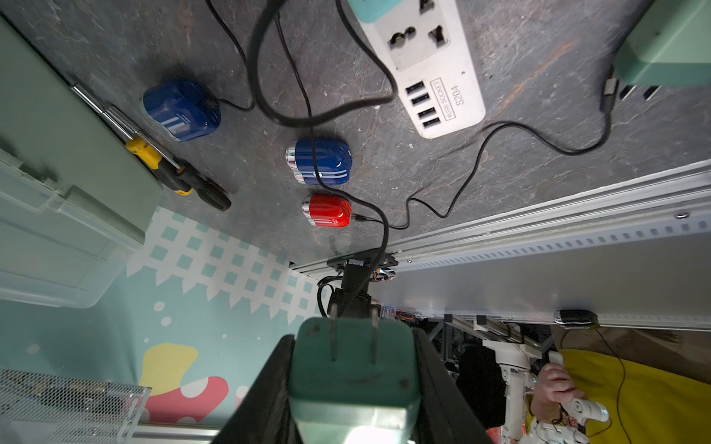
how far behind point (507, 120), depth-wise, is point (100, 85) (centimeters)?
I'd say 7.2 cm.
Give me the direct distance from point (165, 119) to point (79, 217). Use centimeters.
Somewhere around 19.4 cm.
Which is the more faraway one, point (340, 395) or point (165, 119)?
The more distant is point (165, 119).
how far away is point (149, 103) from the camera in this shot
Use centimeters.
It's about 24.6 cm away.
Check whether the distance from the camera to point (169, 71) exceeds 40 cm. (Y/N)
N.
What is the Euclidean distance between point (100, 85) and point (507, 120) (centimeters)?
It's about 43.1 cm.
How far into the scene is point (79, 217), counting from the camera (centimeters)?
I'd say 31.8 cm.
